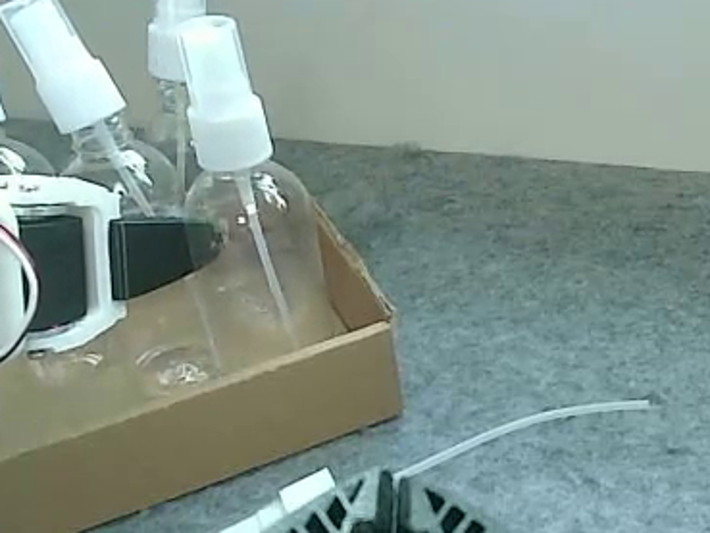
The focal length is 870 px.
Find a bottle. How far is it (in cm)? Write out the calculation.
Pixel: (264, 297)
Endpoints: (187, 200), (293, 174)
Size in pixels = sqrt((293 - 187)**2 + (200 - 174)**2) = 109 px
True size ~ 3.6 cm
Distance = focal length * true size / size in pixels = 870 * 3.6 / 109 = 28.7 cm
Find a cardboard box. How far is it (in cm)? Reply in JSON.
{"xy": [10, 474], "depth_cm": 26.3}
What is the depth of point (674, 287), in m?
0.371
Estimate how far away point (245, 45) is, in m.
0.528
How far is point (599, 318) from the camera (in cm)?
35.8
